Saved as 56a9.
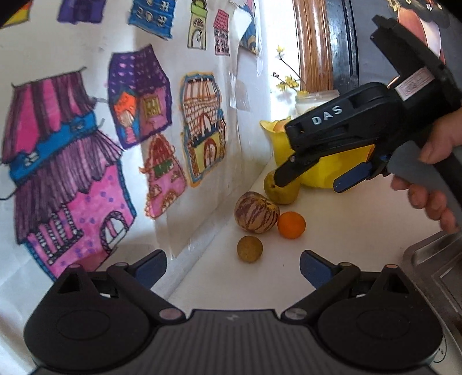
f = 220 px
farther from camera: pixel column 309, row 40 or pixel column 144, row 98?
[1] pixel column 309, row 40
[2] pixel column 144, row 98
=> 1
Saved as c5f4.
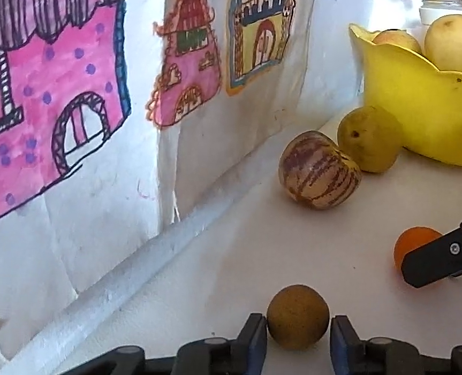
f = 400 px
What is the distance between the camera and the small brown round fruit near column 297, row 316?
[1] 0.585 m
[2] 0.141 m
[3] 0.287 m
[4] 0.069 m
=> 2
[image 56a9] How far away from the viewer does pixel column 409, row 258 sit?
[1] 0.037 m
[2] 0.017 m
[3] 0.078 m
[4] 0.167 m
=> 4
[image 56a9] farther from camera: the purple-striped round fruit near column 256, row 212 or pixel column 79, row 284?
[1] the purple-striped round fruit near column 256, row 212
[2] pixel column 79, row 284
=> 1
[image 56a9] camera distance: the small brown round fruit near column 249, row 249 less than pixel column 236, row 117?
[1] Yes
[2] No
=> 1
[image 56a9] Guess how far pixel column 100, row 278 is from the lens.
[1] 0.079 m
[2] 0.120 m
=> 1
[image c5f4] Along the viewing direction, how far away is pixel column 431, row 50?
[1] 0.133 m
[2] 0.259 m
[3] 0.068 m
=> 2
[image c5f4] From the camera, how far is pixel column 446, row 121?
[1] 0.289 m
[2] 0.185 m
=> 1
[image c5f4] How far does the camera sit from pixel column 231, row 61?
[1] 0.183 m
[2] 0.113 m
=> 1
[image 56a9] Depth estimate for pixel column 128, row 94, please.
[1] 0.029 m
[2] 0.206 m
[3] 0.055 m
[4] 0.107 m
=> 4
